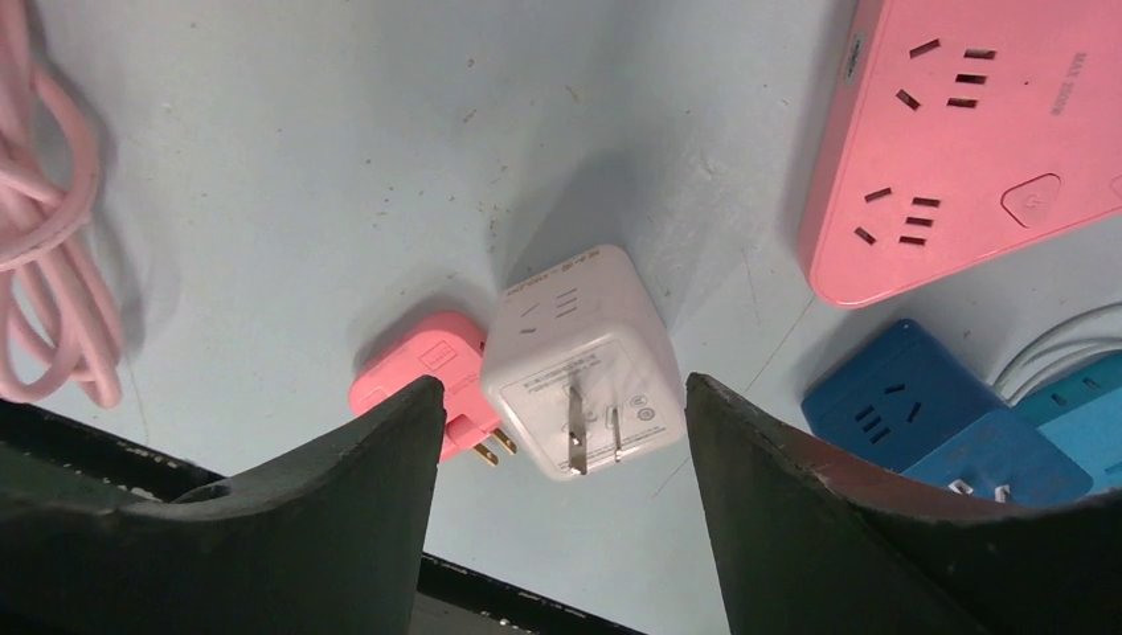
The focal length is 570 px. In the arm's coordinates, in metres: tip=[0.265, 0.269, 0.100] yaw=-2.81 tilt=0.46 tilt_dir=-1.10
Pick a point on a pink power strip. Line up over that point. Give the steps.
Pink power strip: pixel (967, 168)
Going straight down, the gripper lands at: (570, 339)
Gap right in the image: about 0.117 m
Gap up in the image: about 0.048 m
Image right, in the arm's axes = (cos(yaw), sin(yaw)) = (cos(-2.81), sin(-2.81)) = (-0.946, -0.326)
Image up, in the arm's axes = (-sin(yaw), cos(yaw)) = (0.326, -0.946)
Move = gap right * image right + gap up * image up = 0.117 * (-0.946, -0.326) + 0.048 * (0.326, -0.946) = (-0.095, -0.084) m
New position = tip + move = (0.265, 0.269) + (-0.095, -0.084) = (0.170, 0.185) m
Distance to move = sqrt((-0.095)^2 + (-0.084)^2) = 0.127 m
Lined up to begin with (within 0.02 m)? 0.127 >= 0.02, so no
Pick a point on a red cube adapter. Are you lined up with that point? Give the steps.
Red cube adapter: pixel (438, 351)
Going straight down, the gripper lands at: (570, 339)
Gap right in the image: about -0.056 m
Gap up in the image: about -0.029 m
Image right, in the arm's axes = (cos(yaw), sin(yaw)) = (cos(-2.81), sin(-2.81)) = (-0.946, -0.326)
Image up, in the arm's axes = (-sin(yaw), cos(yaw)) = (0.326, -0.946)
Move = gap right * image right + gap up * image up = -0.056 * (-0.946, -0.326) + (-0.029) * (0.326, -0.946) = (0.044, 0.046) m
New position = tip + move = (0.265, 0.269) + (0.044, 0.046) = (0.309, 0.315) m
Distance to move = sqrt(0.044^2 + 0.046^2) = 0.064 m
Lined up (within 0.02 m)? 0.064 >= 0.02, so no
